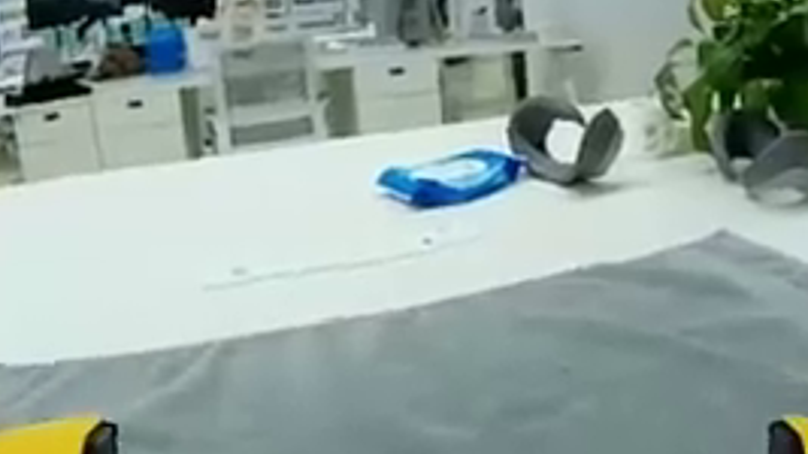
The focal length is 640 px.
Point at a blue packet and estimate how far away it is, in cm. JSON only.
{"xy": [473, 174], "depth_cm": 84.2}
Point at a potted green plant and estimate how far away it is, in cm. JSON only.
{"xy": [803, 52], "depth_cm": 73.5}
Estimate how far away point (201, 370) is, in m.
0.424
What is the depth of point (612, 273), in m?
0.561
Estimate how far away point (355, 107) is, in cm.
294.9
